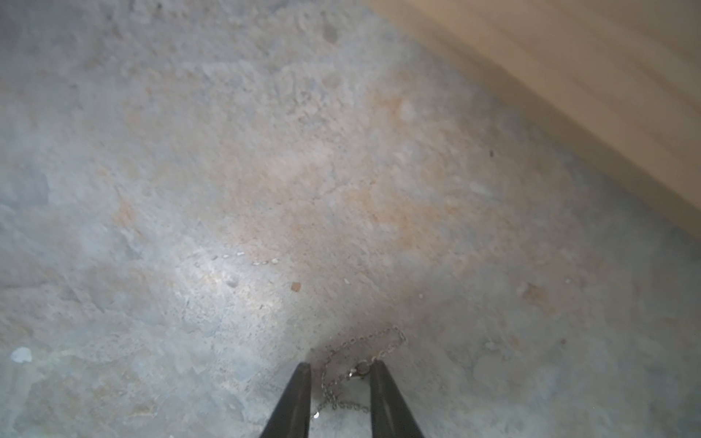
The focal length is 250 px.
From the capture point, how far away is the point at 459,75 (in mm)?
80

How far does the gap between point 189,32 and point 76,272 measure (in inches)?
3.80

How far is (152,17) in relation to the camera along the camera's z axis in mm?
84

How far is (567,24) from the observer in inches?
2.67

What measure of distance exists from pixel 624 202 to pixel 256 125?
0.427 ft

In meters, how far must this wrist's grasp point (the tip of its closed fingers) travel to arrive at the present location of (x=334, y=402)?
0.016

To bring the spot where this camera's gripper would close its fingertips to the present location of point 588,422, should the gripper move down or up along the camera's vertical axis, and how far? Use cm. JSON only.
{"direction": "down", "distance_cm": 2.1}

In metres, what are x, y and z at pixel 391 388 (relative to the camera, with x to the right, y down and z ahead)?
(0.017, 0.047, 0.079)

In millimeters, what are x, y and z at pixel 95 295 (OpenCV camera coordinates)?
(-98, 24, 99)

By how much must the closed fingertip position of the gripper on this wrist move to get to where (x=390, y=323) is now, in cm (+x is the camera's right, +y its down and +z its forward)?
(1.9, -1.7, 0.1)

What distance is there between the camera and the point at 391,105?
0.272 ft

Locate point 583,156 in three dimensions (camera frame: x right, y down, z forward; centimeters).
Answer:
(8.0, -2.3, 8.0)

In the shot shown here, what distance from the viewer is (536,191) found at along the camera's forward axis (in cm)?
8.6

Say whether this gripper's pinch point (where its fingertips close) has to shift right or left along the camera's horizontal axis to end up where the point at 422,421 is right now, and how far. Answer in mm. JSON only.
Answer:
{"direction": "right", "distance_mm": 34}

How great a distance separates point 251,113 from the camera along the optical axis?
87 mm

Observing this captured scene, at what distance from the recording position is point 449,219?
0.090 m

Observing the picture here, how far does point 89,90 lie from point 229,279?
0.267 ft

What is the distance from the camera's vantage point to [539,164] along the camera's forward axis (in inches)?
3.30

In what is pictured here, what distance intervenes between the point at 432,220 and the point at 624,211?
0.065m

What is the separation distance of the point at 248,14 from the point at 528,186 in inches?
4.29

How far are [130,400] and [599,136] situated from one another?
0.193 meters

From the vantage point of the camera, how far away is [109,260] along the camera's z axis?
3.82 inches
